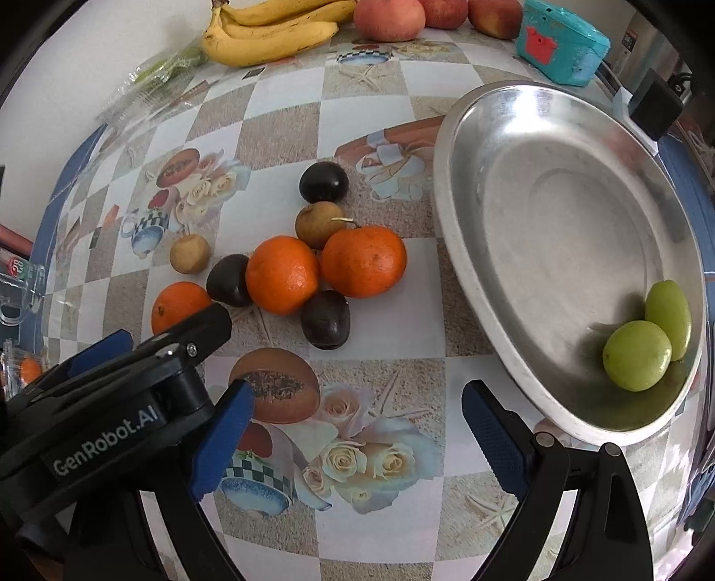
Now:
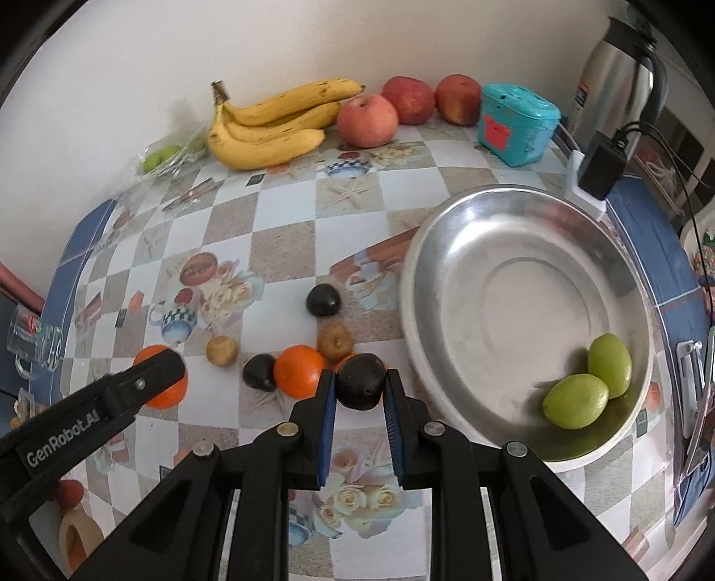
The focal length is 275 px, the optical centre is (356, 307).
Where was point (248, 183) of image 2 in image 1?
[245, 77]
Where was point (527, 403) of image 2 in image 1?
[580, 347]
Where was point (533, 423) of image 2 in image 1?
[587, 374]
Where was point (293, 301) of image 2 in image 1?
[284, 188]
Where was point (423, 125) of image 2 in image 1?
[453, 31]
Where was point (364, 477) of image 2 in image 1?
[366, 432]
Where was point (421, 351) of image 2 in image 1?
[465, 248]
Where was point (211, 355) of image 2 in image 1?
[175, 259]
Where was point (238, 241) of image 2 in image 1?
[225, 131]
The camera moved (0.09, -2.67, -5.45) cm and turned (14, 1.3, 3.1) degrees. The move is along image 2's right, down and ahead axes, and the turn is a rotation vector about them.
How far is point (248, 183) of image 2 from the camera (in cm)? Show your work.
In image 1: (245, 77)
Lens distortion: too large to triangulate
Depth by eye ≈ 29.3 cm
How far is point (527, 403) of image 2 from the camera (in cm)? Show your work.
In image 1: (580, 347)
Lens distortion: too large to triangulate
Depth by eye ≈ 16.2 cm
